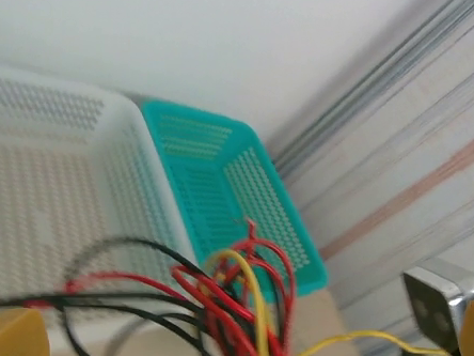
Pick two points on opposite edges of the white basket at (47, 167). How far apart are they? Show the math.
Actual span: about 27.0 cm
Edge pixels: (5, 67), (62, 279)
Span in pixels = sqrt((62 - 5)^2 + (279 - 67)^2) = 220 px
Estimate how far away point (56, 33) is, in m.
0.619
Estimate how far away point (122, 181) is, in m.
0.606
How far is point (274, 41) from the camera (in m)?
0.795
